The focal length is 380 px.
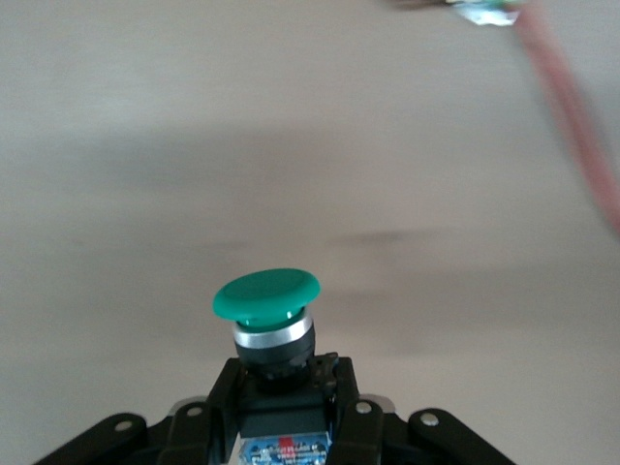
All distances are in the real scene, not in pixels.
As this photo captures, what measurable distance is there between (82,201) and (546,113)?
0.805ft

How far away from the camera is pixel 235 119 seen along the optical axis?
18.8 centimetres

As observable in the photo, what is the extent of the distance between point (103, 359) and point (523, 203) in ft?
0.891

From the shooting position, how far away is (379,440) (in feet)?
0.320

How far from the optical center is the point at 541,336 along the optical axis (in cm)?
21.2

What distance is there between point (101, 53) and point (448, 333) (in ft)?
0.777

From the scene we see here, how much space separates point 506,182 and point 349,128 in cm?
8.3

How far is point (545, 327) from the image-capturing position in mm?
210

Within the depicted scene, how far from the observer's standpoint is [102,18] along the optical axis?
178 mm

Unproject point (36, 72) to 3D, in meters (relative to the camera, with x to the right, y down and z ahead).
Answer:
(-0.141, -0.084, 0.190)

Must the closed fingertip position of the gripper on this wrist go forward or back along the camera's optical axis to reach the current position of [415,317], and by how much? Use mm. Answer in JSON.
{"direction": "forward", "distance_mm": 51}

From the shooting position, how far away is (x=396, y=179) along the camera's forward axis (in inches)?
7.51

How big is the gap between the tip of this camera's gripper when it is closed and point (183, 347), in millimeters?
103

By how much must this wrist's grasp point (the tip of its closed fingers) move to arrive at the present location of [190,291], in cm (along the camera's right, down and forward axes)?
(-6.3, -3.0, 5.9)

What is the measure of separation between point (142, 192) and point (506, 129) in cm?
19.0

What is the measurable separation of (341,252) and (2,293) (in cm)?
21.7

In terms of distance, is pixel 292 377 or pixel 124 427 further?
pixel 292 377

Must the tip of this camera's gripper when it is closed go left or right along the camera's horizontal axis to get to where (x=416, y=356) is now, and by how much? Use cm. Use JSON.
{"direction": "right", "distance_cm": 7.2}

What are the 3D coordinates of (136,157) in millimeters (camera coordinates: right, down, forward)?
(-95, -43, 200)

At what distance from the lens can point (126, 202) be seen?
0.209 meters

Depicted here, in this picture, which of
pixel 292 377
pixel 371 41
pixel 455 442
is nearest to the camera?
pixel 455 442

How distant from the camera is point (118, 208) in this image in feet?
0.690

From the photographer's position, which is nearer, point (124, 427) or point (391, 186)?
point (124, 427)

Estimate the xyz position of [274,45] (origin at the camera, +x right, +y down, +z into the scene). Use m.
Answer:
(-0.018, -0.090, 0.175)

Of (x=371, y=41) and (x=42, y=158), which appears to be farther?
(x=42, y=158)

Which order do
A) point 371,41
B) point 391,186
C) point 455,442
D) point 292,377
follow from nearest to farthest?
point 455,442 < point 292,377 < point 371,41 < point 391,186

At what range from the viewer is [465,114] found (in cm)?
17.7
